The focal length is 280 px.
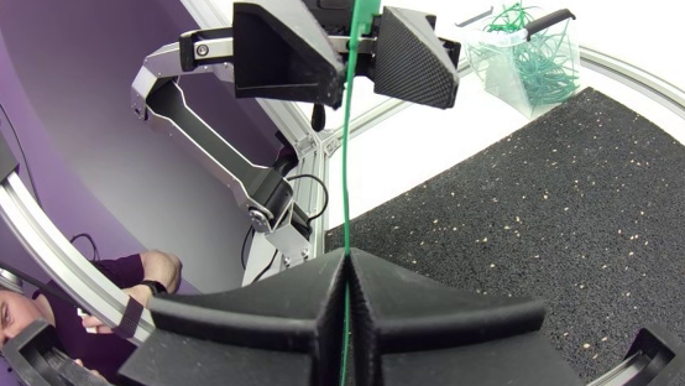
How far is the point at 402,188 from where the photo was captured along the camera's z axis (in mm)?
493

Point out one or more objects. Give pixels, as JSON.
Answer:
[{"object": "transparent bin", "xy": [529, 52]}]

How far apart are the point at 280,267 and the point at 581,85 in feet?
2.21

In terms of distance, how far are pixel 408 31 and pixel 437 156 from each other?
42.9cm

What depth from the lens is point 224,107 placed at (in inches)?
98.37

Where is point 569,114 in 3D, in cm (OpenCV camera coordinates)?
(38.2, -12.8, 34.6)

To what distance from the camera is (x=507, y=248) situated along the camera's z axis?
0.937 feet

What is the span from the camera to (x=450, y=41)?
0.15m

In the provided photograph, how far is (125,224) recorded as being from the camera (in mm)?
1136

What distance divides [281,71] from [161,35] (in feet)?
9.05

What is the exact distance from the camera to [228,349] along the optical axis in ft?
0.13

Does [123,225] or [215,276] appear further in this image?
[215,276]

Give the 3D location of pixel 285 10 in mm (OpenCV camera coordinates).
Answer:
(-24, -73, 95)

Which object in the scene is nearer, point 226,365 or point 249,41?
point 226,365

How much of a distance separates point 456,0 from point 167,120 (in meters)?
0.74

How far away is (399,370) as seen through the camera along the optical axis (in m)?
0.04

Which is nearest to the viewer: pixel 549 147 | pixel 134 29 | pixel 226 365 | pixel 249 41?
pixel 226 365

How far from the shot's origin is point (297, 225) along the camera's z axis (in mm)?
474
